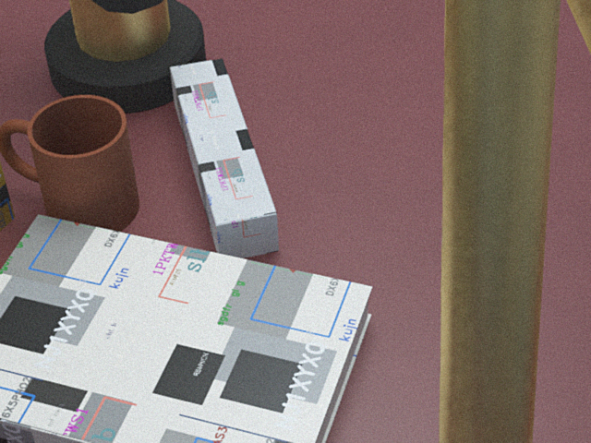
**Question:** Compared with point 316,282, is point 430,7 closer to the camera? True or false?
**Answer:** false

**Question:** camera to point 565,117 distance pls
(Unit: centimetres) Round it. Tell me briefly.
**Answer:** Roughly 93 centimeters.

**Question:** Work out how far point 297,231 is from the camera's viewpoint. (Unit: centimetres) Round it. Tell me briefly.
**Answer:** Close to 85 centimeters.

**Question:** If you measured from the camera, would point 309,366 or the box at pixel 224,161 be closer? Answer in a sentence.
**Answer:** That would be point 309,366.

